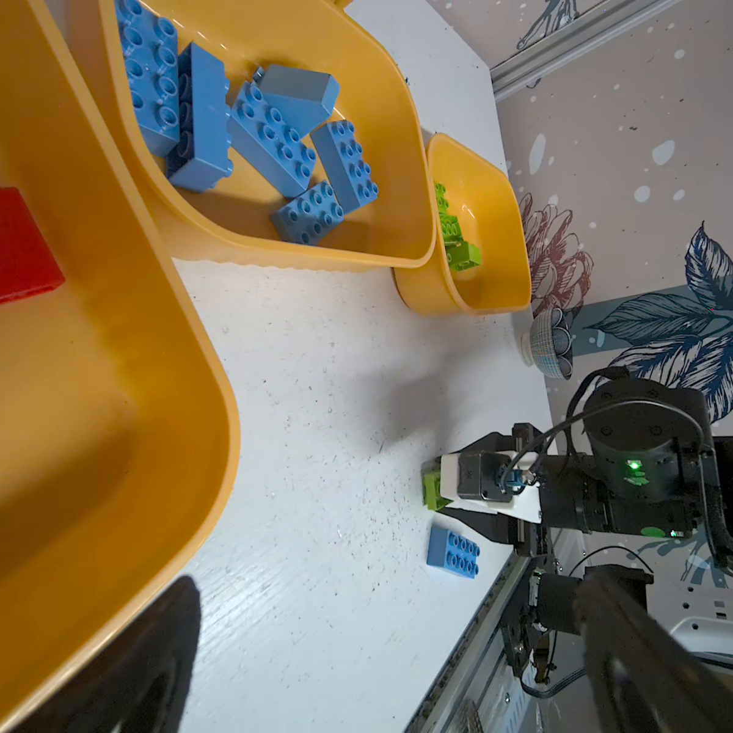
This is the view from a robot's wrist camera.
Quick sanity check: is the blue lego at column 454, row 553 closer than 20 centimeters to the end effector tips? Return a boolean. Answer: False
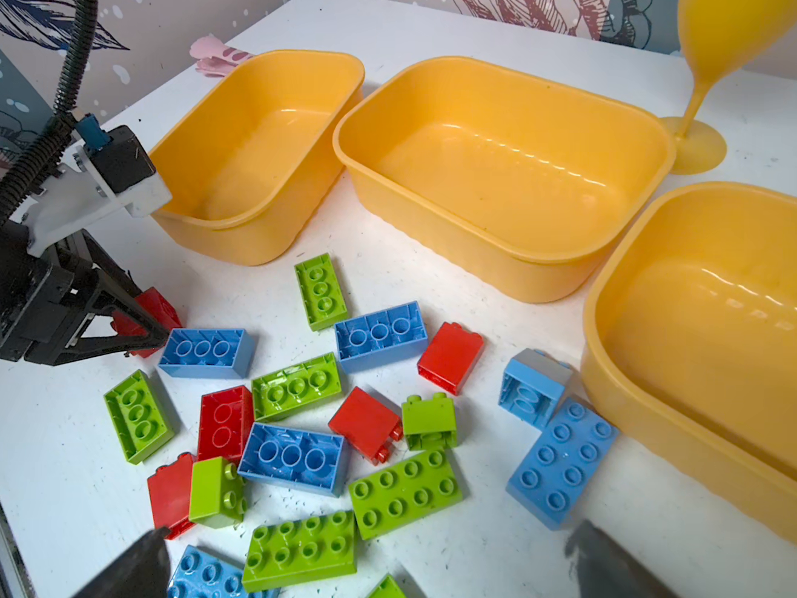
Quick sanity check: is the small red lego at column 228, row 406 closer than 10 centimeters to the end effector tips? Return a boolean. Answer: False
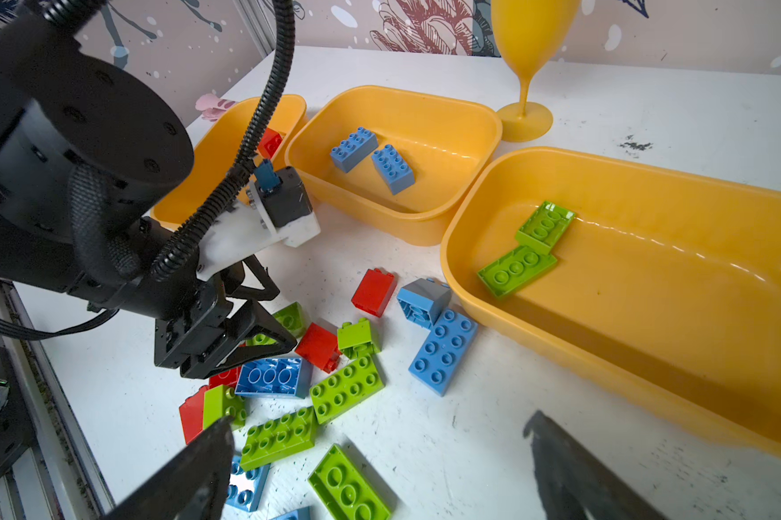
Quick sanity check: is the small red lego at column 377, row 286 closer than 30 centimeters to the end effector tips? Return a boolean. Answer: True
